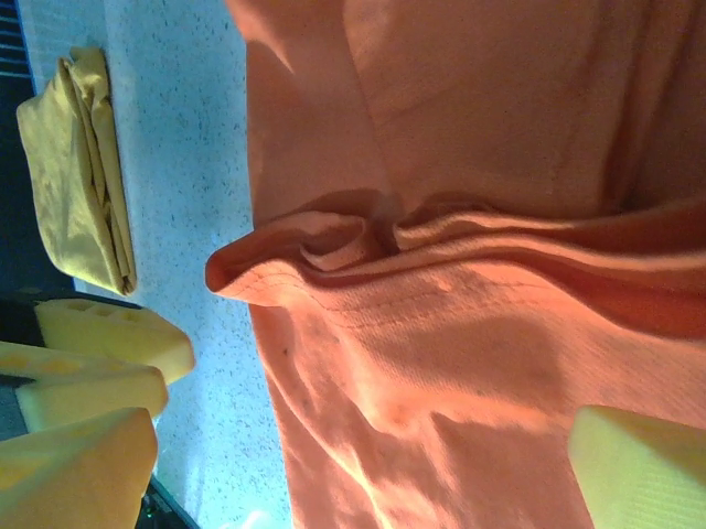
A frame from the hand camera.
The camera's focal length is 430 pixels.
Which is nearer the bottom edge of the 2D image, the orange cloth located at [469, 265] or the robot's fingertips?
the robot's fingertips

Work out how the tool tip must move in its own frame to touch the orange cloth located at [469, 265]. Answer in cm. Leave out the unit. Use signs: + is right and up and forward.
[2.7, 2.6, 2.8]

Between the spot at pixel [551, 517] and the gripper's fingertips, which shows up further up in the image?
the gripper's fingertips

